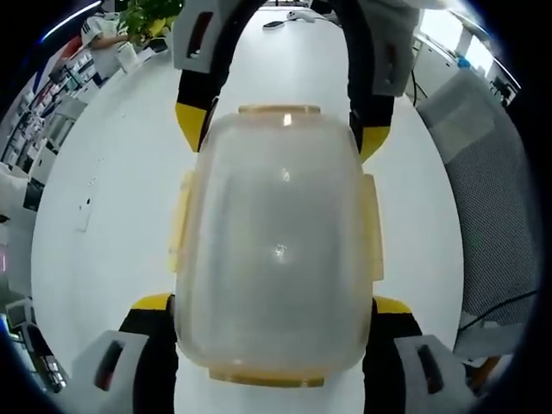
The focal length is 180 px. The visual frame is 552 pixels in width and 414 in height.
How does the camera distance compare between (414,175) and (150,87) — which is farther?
(150,87)

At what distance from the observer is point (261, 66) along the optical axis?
26.3 centimetres

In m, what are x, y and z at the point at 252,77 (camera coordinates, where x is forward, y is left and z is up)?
(0.251, 0.036, 0.236)

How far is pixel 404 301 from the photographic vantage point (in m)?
0.135

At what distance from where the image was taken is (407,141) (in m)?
0.195

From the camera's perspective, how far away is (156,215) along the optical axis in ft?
0.587

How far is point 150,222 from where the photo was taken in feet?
0.580

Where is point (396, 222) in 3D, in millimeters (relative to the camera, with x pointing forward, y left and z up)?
(162, -130, -9)

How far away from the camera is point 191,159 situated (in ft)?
0.651

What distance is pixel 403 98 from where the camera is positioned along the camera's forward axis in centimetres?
23.1

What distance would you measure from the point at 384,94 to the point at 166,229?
0.219 meters

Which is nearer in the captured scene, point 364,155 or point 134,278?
point 364,155

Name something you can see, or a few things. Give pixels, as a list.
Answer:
- clear plastic container (276, 250)
- grey mesh chair (492, 216)
- white table (112, 198)
- potted plant (151, 18)

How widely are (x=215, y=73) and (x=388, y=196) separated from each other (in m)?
0.193

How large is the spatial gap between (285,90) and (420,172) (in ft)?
0.742

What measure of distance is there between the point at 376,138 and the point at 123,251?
278 mm

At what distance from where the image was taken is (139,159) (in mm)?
209
